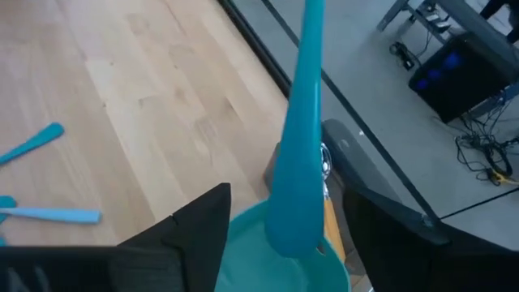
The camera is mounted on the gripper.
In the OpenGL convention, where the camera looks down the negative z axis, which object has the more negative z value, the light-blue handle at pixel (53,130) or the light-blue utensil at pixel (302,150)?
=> the light-blue handle
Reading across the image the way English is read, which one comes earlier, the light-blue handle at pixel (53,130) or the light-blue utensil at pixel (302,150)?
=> the light-blue handle
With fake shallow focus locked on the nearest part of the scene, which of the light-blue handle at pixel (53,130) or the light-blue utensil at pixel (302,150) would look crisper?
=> the light-blue utensil
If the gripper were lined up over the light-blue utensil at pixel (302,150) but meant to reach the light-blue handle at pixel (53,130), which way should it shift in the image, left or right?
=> left
